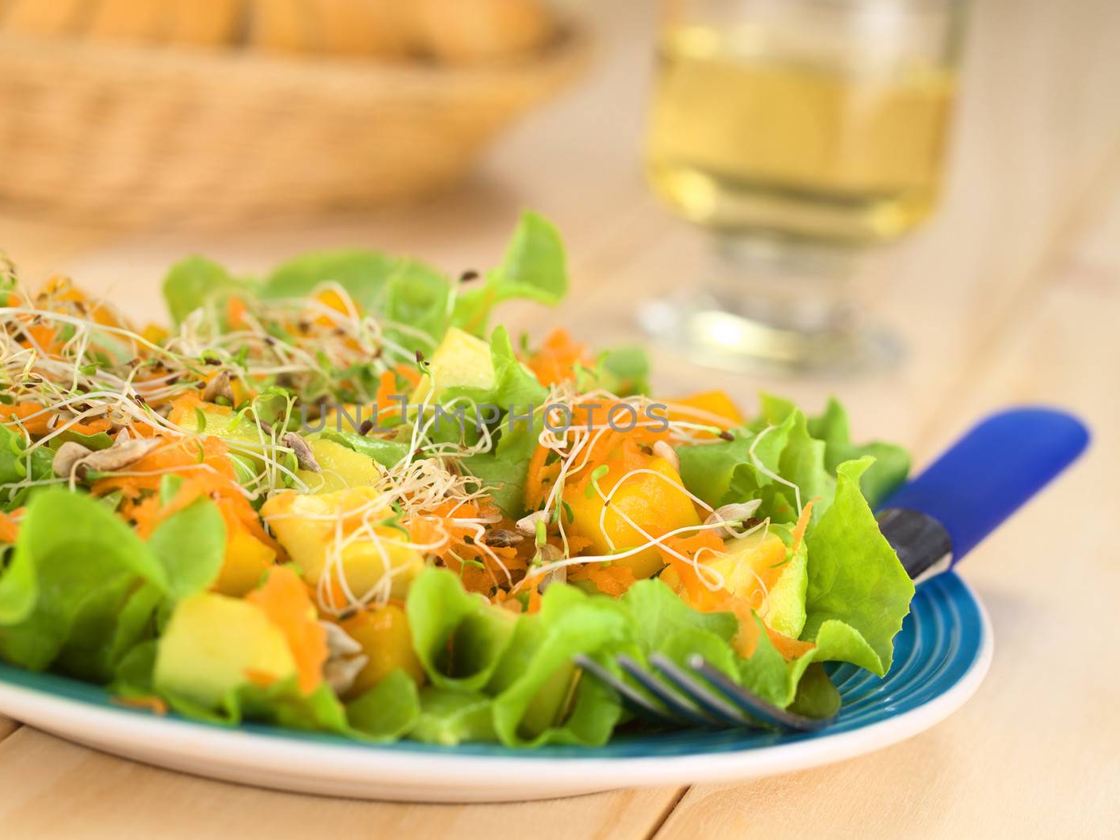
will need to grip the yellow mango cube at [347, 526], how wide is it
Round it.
2 centimetres
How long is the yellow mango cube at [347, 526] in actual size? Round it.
3 centimetres
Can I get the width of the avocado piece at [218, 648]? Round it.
2 centimetres
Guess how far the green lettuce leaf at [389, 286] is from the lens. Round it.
54 centimetres
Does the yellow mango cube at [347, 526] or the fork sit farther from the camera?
the fork
